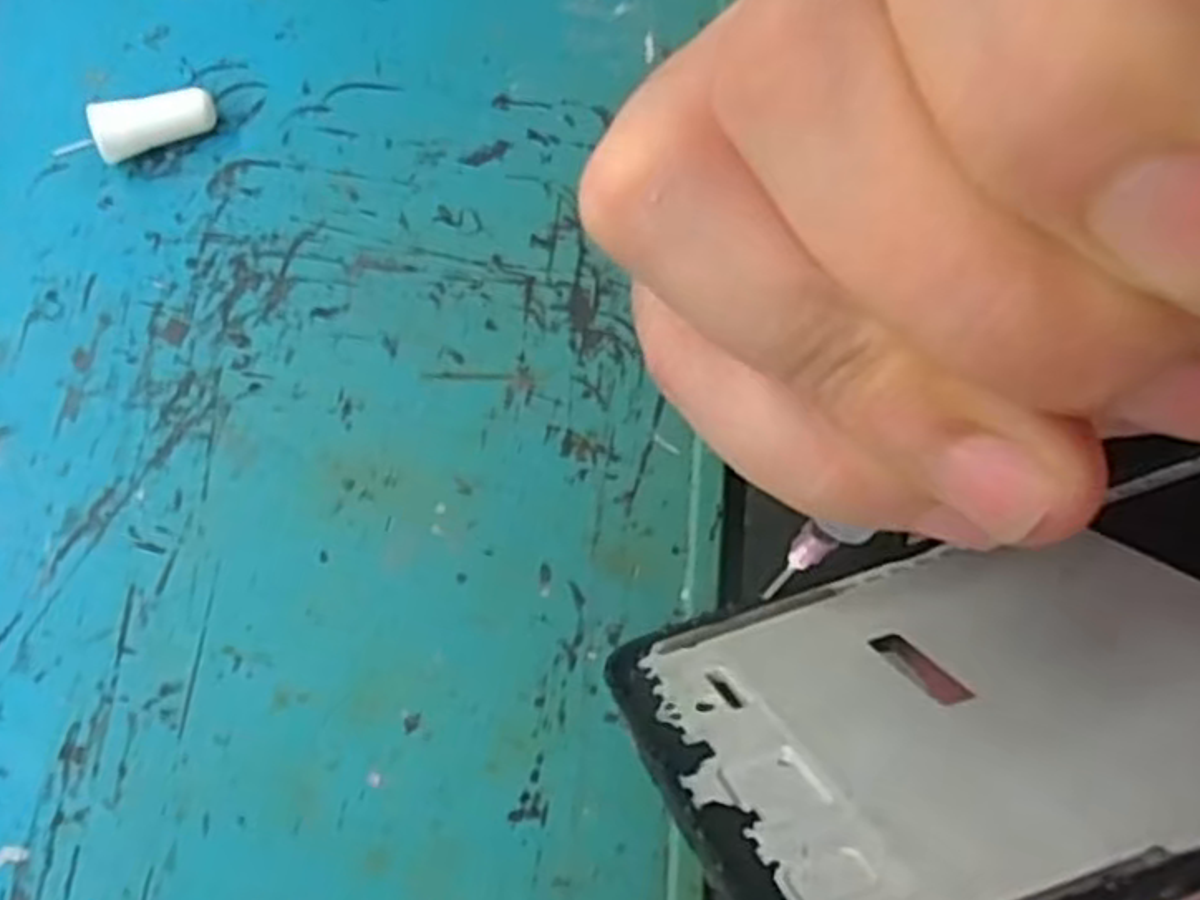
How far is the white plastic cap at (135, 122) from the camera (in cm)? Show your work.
Endpoints: (68, 147), (218, 122)
Actual span ≈ 2.9 cm
Span in the image = √((218 - 68)² + (147 - 122)²) = 152 px
Focal length ≈ 1030 px
Depth = focal length · actual span / span in the image = 1030 · 2.9 / 152 = 19.7 cm
